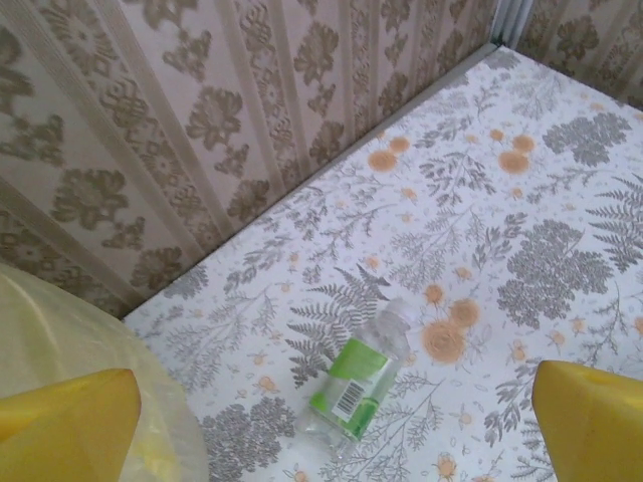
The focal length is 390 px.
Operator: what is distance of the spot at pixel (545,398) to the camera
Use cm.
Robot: 8.8 centimeters or so.
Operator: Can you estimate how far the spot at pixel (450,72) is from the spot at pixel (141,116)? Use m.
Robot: About 0.534 meters apart.
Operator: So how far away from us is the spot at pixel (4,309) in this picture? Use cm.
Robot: Approximately 16.0 centimeters.
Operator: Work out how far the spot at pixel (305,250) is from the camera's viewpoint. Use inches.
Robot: Close to 19.5 inches.
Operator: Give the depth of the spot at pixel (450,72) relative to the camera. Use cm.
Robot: That's 67.2 centimeters.
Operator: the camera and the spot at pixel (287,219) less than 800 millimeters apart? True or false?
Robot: true
